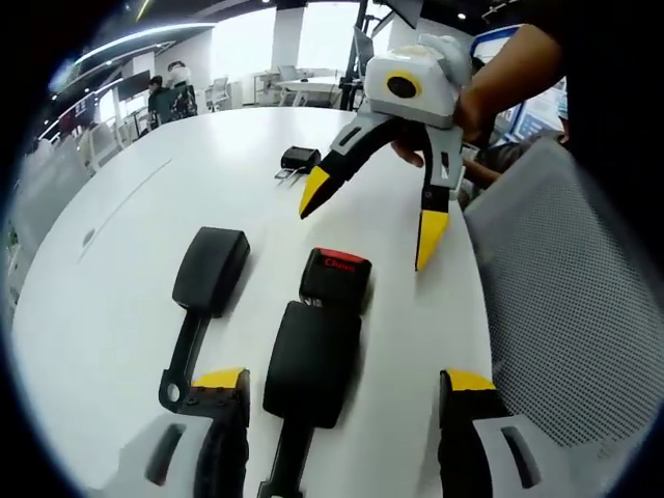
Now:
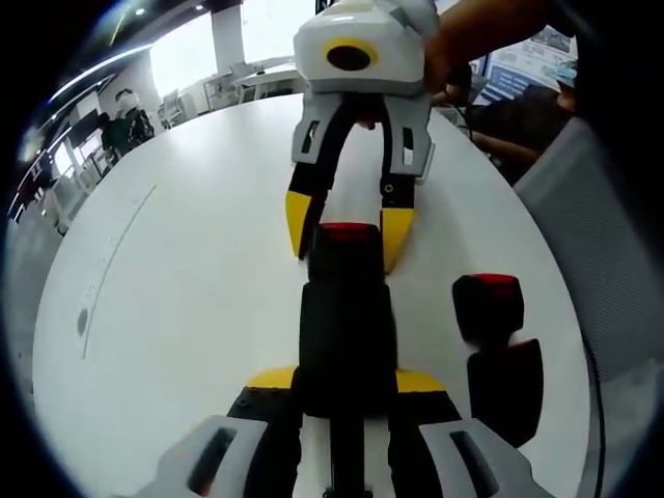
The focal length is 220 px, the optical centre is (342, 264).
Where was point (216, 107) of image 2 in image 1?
[260, 102]
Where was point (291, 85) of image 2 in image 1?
[330, 98]
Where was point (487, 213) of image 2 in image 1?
[404, 215]
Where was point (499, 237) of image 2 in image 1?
[404, 235]
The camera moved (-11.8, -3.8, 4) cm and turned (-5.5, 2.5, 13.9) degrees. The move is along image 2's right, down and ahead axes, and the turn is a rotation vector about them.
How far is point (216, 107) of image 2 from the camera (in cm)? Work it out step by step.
Match in image 1: (260, 102)
Lens distortion: too large to triangulate
Estimated depth ≈ 265.9 cm
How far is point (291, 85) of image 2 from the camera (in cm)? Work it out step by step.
Match in image 1: (330, 98)
Lens distortion: too large to triangulate
Estimated depth ≈ 164.0 cm
